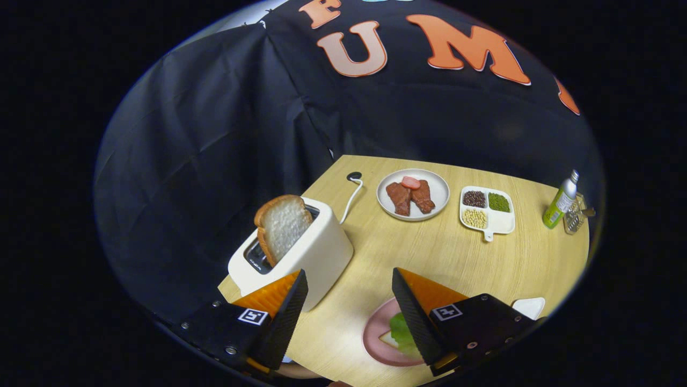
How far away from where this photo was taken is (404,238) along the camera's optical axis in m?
0.378

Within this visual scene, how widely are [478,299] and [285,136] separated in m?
0.973

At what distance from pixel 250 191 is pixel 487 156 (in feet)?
3.476

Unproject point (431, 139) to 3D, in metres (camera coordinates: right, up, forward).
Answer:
(0.335, 0.281, 0.612)

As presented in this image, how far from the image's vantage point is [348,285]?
323 millimetres

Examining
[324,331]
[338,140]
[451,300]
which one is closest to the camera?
[451,300]

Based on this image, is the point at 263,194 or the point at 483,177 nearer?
the point at 483,177

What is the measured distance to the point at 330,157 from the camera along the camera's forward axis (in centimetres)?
102.4

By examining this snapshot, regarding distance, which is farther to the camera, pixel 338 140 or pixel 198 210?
pixel 338 140

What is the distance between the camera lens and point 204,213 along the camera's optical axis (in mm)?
596

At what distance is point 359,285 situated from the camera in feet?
1.040

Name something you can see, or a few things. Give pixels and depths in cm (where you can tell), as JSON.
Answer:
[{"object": "table", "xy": [457, 257], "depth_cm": 30.0}, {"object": "toaster", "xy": [316, 252], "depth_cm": 25.0}, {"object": "pink plate", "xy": [375, 334]}]

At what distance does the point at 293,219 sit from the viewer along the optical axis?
25.1 centimetres

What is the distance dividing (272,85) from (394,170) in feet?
2.547

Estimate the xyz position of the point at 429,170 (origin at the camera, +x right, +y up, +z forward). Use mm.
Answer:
(273, 118, 544)

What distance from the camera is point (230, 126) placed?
58.8 centimetres

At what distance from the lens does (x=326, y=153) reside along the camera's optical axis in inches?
39.26

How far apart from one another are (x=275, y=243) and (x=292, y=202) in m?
0.073
